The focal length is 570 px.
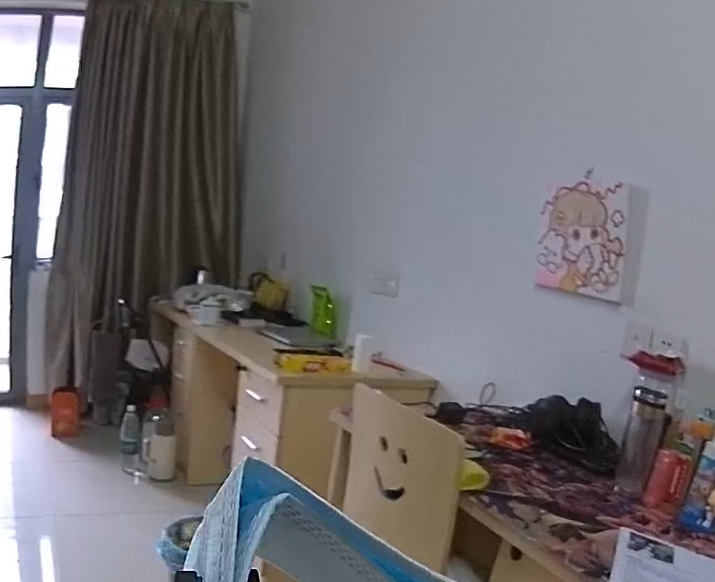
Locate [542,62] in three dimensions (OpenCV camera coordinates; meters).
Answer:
(0.574, -0.694, 1.549)

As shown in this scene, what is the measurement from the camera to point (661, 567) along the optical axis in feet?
2.350

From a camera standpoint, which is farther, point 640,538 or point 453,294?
point 453,294

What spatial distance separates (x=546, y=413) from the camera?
3.996 ft

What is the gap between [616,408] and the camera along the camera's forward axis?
1.281 meters

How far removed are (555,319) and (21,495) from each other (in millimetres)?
2102

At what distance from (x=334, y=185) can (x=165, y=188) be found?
129.0cm

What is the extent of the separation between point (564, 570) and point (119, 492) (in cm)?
204.0

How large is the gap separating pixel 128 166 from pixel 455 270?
2227 millimetres

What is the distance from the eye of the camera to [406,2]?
6.993 feet

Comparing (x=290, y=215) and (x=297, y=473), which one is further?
(x=290, y=215)

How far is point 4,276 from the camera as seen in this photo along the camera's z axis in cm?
303.6

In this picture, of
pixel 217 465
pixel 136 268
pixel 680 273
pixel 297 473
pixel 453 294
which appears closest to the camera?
pixel 680 273

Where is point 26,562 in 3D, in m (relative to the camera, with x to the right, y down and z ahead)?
(-1.081, 0.873, 1.494)

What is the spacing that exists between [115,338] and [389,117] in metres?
1.818

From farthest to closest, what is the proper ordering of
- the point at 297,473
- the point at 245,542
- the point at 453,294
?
the point at 453,294 → the point at 297,473 → the point at 245,542

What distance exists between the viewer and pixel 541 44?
5.096 ft

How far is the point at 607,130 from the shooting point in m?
1.365

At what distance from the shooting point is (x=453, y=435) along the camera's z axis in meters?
0.894

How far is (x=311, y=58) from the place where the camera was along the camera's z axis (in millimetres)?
2836

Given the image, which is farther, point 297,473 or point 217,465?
point 217,465

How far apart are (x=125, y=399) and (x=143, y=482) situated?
607mm

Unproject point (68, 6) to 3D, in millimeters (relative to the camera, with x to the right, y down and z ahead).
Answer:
(-1645, -1952, 3025)
